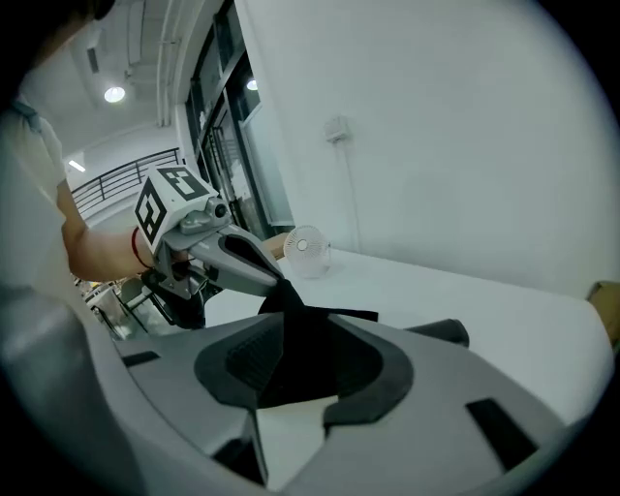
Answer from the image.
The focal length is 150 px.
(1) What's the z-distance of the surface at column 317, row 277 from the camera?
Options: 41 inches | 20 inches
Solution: 20 inches
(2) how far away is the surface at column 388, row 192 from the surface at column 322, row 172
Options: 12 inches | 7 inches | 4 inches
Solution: 12 inches
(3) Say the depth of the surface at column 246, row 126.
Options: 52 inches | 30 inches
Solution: 52 inches
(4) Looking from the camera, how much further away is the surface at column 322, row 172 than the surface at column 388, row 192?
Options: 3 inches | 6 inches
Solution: 6 inches
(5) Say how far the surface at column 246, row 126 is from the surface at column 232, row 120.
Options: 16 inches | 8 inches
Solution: 8 inches
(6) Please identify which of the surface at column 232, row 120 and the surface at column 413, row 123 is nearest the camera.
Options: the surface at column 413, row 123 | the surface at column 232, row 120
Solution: the surface at column 413, row 123
